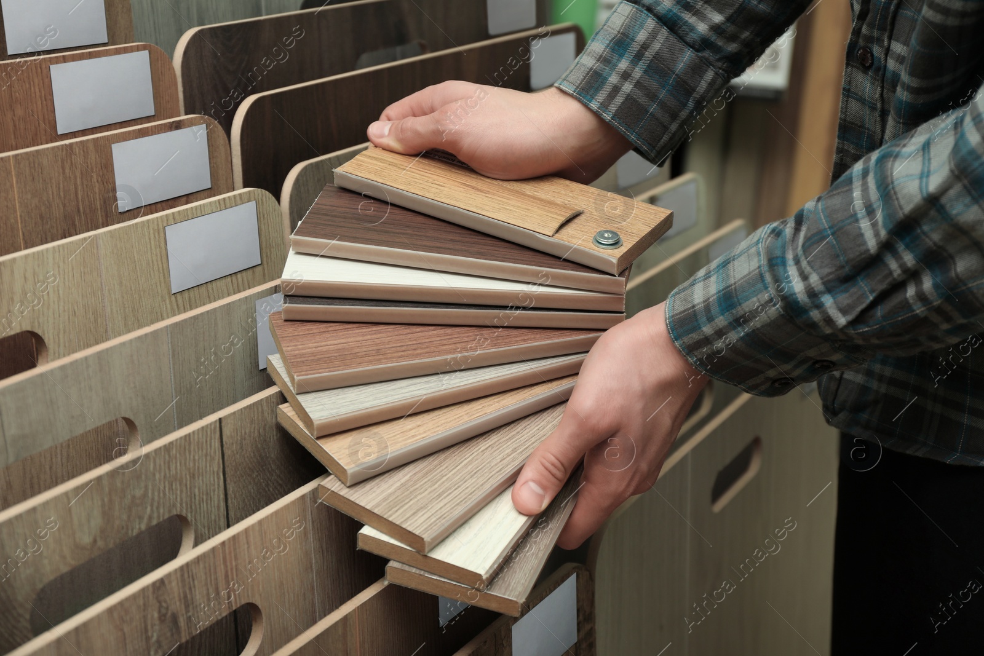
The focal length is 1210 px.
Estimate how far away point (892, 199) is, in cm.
50.7
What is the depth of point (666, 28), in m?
0.674
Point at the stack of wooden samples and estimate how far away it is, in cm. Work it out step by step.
Position in the image: (445, 356)
Edge pixels: (417, 588), (468, 171)
Size in pixels = √((468 − 417)² + (588 − 171)²) = 420 px
True size ≈ 21.0 cm
Depth = focal length × true size ÷ size in pixels = 1210 × 21.0 ÷ 420 = 60.5 cm
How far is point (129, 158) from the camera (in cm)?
72.5
